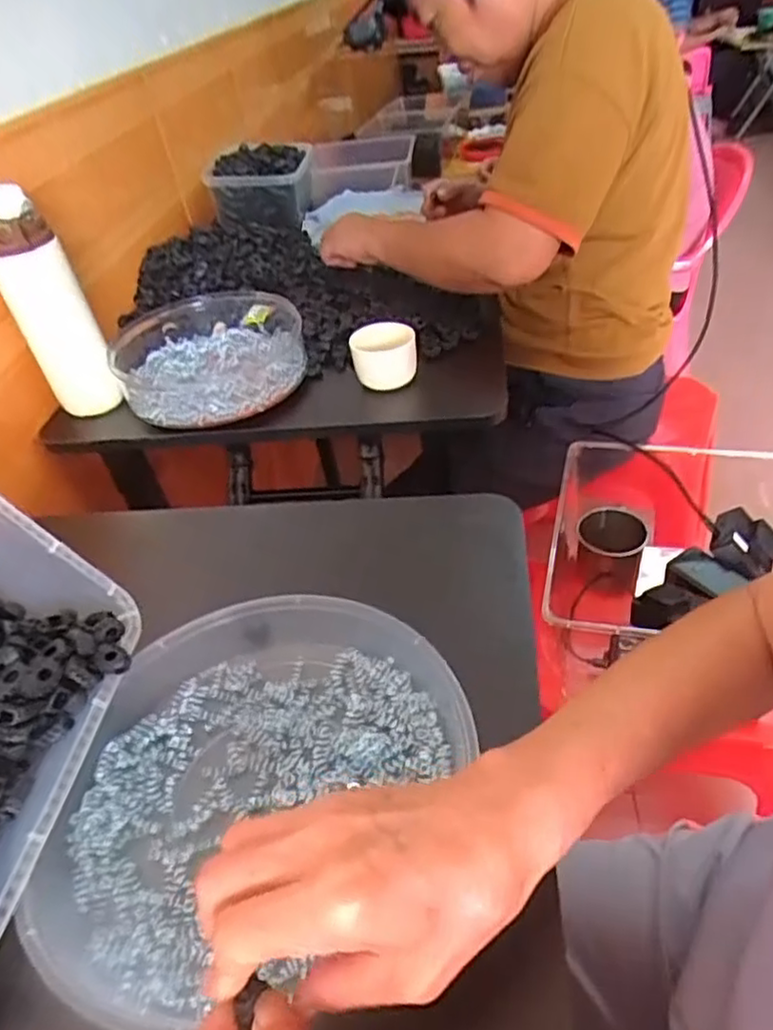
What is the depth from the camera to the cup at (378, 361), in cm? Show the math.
Opposite edges: (383, 321), (383, 392)
Real size across the view: about 7.5 cm
Size in pixels = 392 - 321 = 71 px
Focal length: about 670 px
Distance from the camera = focal length * real size / size in pixels = 670 * 7.5 / 71 = 70.8 cm
